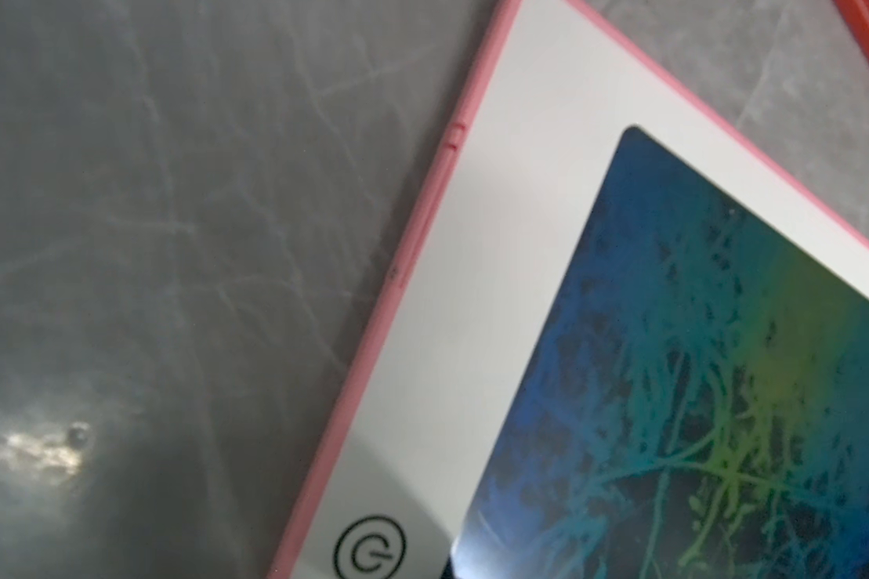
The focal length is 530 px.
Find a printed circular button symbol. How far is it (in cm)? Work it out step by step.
Pixel: (370, 546)
Opposite edges: (334, 569), (403, 535)
Size in pixels = √((403 - 334)² + (569 - 535)²) = 77 px
Real size ≈ 1.2 cm
Depth = focal length · real size / size in pixels = 530 · 1.2 / 77 = 8.3 cm
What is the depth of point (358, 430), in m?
0.087
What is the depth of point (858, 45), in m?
0.120
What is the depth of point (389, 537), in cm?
8.9
